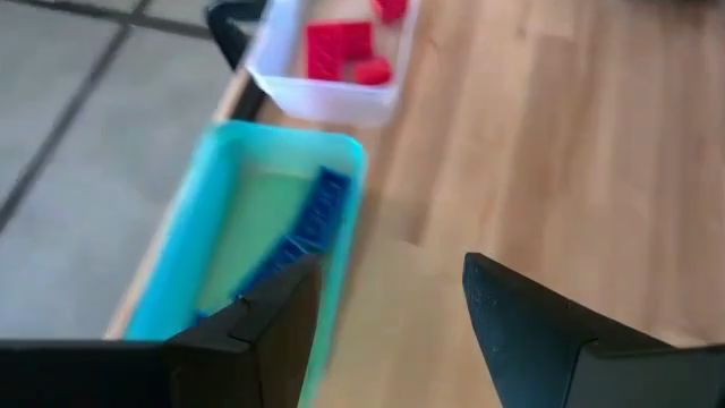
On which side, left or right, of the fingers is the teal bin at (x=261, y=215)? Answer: left
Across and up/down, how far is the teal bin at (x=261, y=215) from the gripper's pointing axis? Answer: left by 102 millimetres, down by 61 millimetres
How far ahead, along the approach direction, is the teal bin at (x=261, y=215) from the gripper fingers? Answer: about 202 millimetres
